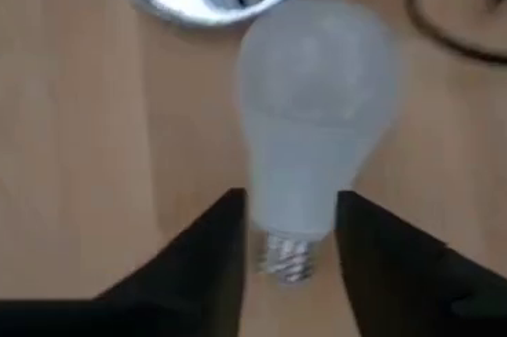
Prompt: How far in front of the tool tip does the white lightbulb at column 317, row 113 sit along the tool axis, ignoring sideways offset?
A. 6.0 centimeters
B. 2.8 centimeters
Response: A. 6.0 centimeters

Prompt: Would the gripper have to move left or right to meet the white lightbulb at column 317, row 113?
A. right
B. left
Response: A. right

